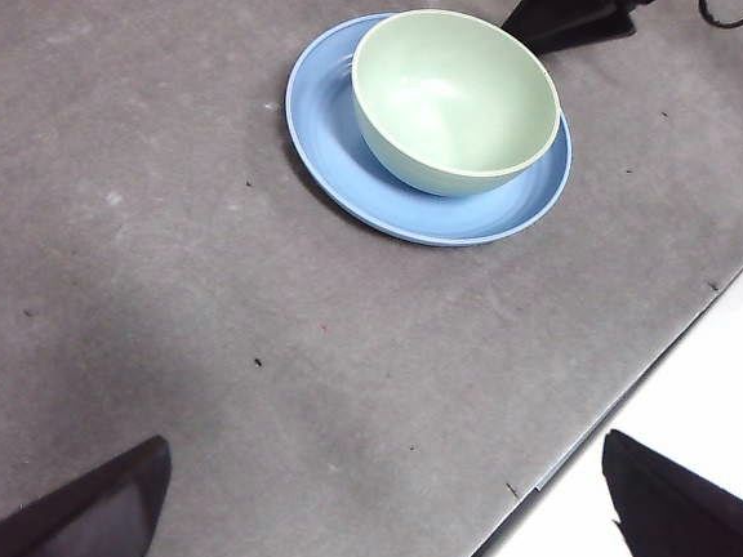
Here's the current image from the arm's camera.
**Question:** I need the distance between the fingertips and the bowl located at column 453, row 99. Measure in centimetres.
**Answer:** 35.6 cm

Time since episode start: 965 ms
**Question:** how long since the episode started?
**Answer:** It's been 965 ms since the episode started.

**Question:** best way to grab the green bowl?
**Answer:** Pinch one side of its rim and lift it straight up so the dish underneath stays put.

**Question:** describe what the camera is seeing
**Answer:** A pale green bowl is sitting in a shallow blue dish on a grey, slightly speckled surface. Something black is partly in view behind the dishes, and dark gripper parts show at the bottom corners. The rest of the surface is mostly clear, with a white area past its edge at lower right.

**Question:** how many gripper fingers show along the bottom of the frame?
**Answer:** Two, one per corner

